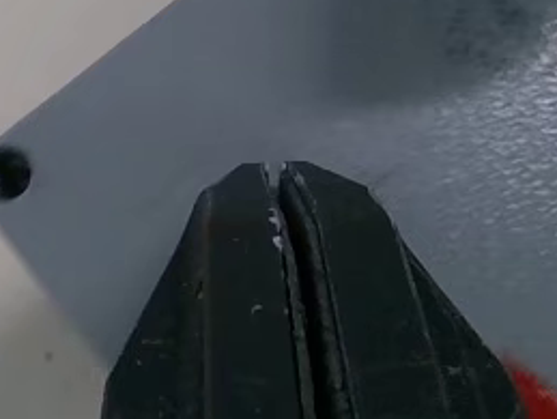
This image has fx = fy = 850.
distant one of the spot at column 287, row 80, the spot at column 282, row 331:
spot at column 287, row 80
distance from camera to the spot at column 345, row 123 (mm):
108
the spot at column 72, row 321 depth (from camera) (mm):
101
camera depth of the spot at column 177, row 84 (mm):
109
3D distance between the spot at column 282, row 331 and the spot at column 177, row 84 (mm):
50
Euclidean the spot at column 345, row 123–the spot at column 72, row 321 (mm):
42
